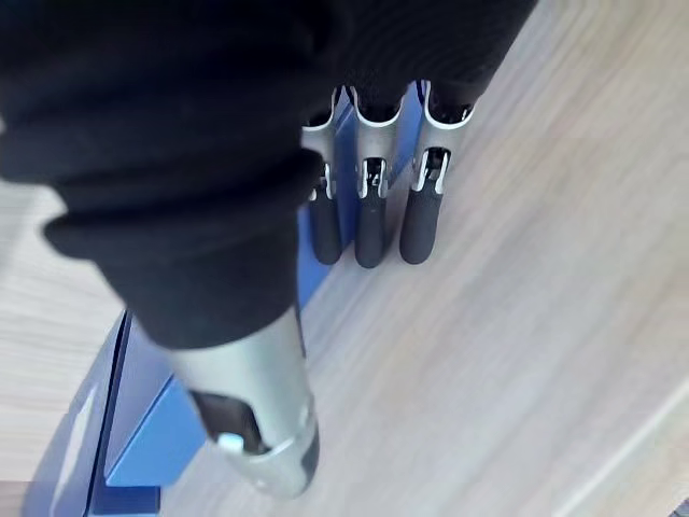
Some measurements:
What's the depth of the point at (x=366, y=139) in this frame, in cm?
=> about 12.9cm
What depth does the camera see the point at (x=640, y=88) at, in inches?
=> about 4.5in
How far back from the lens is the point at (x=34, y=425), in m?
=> about 0.423m
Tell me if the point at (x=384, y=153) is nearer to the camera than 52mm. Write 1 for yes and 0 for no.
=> 0
